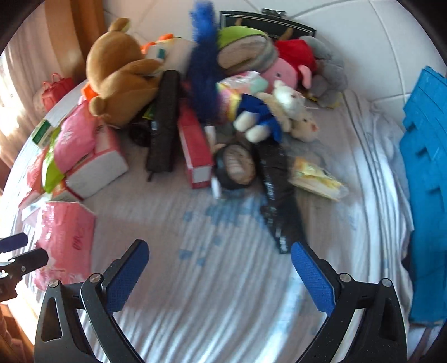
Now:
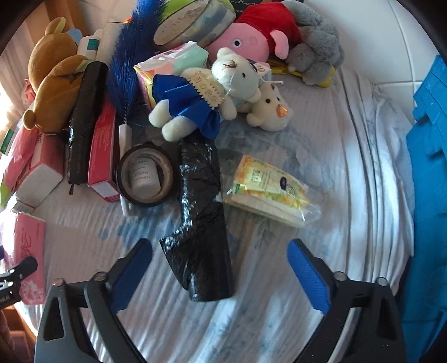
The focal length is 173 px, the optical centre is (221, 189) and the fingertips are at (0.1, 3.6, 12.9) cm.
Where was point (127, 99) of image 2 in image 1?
[211, 107]
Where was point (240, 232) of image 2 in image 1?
[302, 206]
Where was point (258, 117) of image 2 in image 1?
[299, 131]
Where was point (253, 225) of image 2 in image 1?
[308, 201]
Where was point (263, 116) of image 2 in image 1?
[302, 131]
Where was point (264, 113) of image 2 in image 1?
[303, 129]
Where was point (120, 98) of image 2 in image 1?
[205, 105]
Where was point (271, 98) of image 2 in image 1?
[306, 118]
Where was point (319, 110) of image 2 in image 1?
[332, 126]
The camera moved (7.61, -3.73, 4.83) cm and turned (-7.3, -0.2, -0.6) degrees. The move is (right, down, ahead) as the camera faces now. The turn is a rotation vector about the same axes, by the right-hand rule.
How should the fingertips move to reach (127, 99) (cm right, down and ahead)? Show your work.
In image 1: (211, 107)
Lens distortion: too large to triangulate
Depth by eye ≈ 14.5 cm
Right of the camera ≈ -10.0 cm
Down from the camera ≈ -9.6 cm
From the fingertips = (right, down, depth) - fingertips = (-10.0, -9.6, 14.5) - (0.1, 3.6, 12.9) = (-10.1, -13.2, 1.6) cm
Between the fingers? no
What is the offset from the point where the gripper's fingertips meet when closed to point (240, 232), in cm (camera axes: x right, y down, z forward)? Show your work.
In image 1: (302, 206)
Lens distortion: too large to triangulate
Depth by eye ≈ 13.5 cm
Right of the camera = (x - centre x) · depth / focal length = (240 - 221) · 13.5 / 173 = 1.5 cm
Down from the camera = (y - centre y) · depth / focal length = (232 - 189) · 13.5 / 173 = 3.4 cm
From the fingertips = (right, down, depth) - fingertips = (1.5, 3.4, 13.5) - (0.1, 3.6, 12.9) = (1.4, -0.2, 0.6) cm
Between the fingers? maybe
